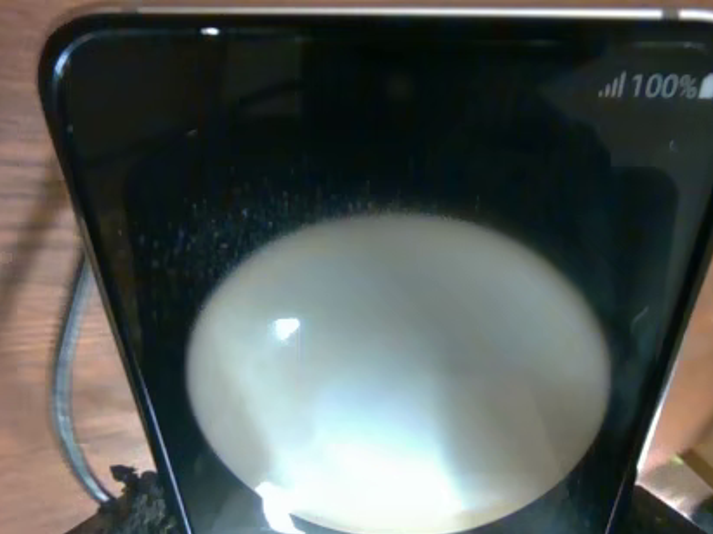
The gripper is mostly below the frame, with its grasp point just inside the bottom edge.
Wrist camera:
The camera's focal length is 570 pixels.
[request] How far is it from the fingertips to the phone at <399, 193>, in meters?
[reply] 0.057 meters
